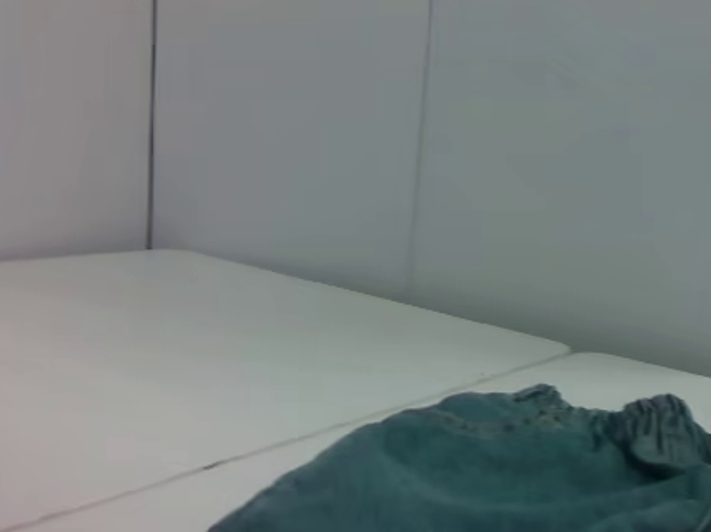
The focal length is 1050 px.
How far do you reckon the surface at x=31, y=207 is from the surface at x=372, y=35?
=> 431 millimetres.
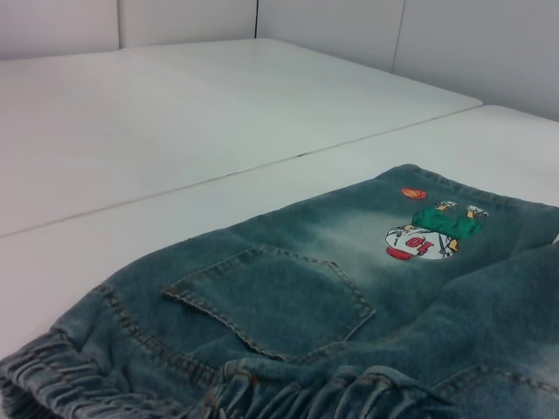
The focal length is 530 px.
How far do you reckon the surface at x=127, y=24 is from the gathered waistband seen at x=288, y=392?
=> 956 millimetres.
